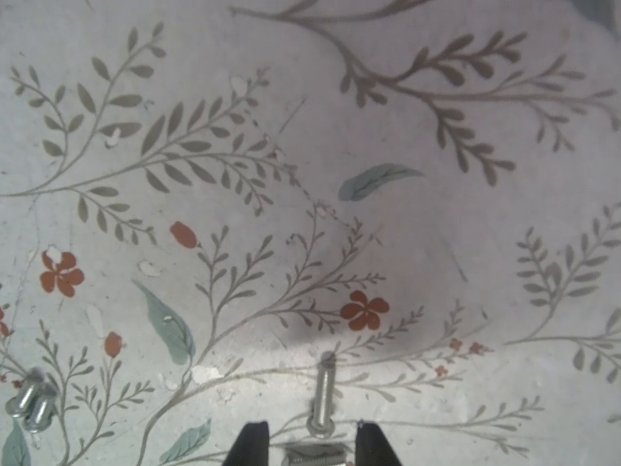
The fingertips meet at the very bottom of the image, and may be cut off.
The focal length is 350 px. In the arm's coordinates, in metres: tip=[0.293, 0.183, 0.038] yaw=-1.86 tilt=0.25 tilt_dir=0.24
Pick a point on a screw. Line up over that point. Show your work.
Screw: at (319, 422)
Where the gripper would land: (322, 380)
Error right in the picture ≈ 0.000 m
Error up in the picture ≈ -0.017 m
Picture right, in the arm's axes = (cos(yaw), sin(yaw)) = (cos(-1.86), sin(-1.86)) = (-0.285, -0.958)
Picture up, in the arm's axes = (-sin(yaw), cos(yaw)) = (0.958, -0.285)
Move = error right × picture right + error up × picture up = 0.000 × (-0.285, -0.958) + (-0.017) × (0.958, -0.285) = (-0.016, 0.005) m
Target = tip + move = (0.293, 0.183) + (-0.016, 0.005) = (0.277, 0.188) m
Length of the move = √((-0.016)² + 0.005²) = 0.017 m
Lined up already (within 0.02 m)? 0.017 < 0.02, so yes
